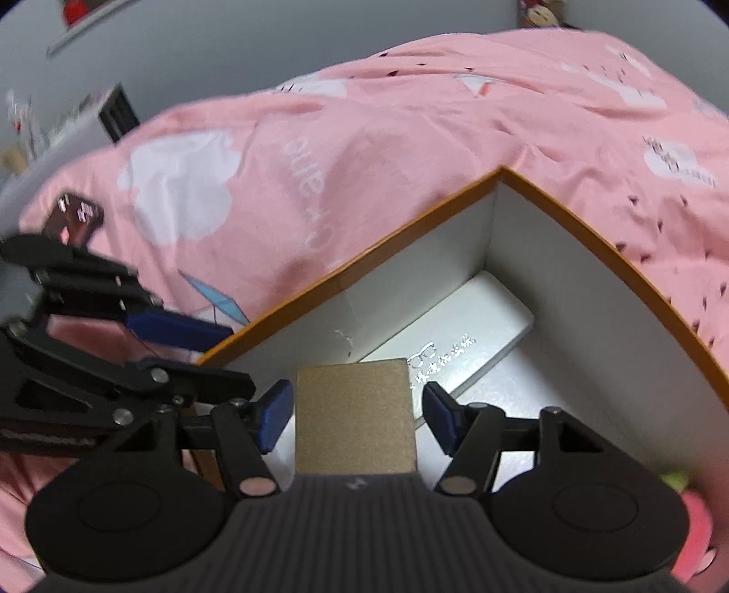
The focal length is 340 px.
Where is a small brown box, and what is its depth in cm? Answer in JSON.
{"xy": [355, 427], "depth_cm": 13.4}
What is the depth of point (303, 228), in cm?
21.7
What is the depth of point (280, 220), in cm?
21.4
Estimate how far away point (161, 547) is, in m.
0.036
